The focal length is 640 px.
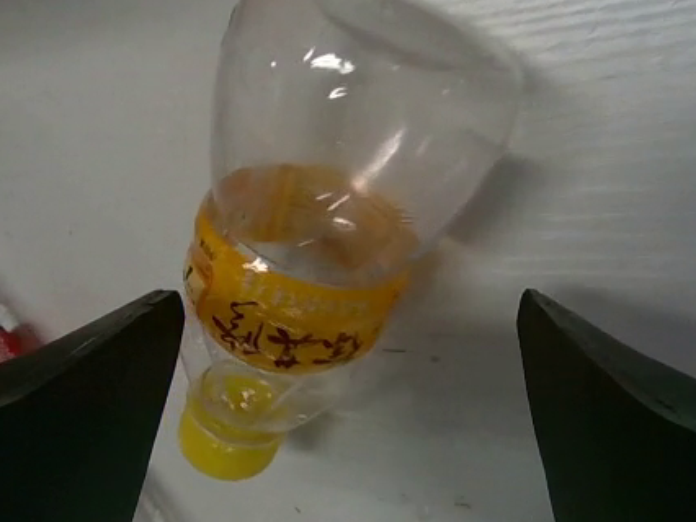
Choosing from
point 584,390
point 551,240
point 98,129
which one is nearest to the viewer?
point 584,390

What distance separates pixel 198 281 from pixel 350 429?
0.287 feet

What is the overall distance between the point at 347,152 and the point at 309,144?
12mm

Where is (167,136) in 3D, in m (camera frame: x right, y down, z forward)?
(-0.061, -0.043, 0.218)

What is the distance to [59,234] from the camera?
0.837ft

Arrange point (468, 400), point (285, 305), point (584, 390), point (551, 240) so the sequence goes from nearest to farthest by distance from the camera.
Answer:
point (584, 390), point (285, 305), point (551, 240), point (468, 400)

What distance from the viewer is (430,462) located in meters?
0.201

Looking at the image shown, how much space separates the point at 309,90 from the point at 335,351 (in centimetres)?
7.7

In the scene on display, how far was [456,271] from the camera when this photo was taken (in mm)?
181

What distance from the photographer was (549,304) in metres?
0.138

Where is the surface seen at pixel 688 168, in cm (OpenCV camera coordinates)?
(8.1, -2.2, 14.7)

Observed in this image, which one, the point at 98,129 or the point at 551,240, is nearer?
the point at 551,240

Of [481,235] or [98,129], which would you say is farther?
[98,129]

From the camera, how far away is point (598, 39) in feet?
0.491

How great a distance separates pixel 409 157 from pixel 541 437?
0.263 feet

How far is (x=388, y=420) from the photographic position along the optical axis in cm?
20.5

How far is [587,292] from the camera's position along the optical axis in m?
0.166

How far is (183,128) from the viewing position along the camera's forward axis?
0.214 m

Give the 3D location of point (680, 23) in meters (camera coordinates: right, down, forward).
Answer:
(0.076, -0.055, 0.141)

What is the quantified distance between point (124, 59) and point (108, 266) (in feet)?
0.255

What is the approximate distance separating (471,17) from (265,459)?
0.459ft

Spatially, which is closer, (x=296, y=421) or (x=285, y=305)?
(x=285, y=305)

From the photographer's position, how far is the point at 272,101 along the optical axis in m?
0.188
